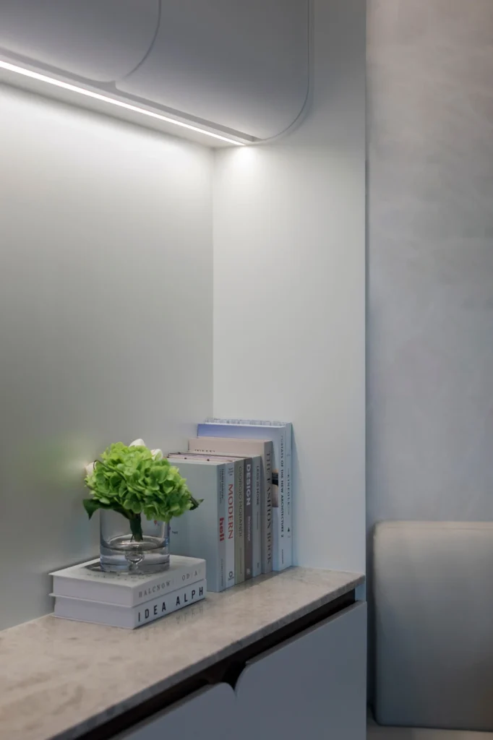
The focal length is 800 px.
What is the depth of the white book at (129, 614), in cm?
126.2
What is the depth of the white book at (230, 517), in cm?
147.3
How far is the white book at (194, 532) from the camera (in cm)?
144.7
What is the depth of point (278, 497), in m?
1.606
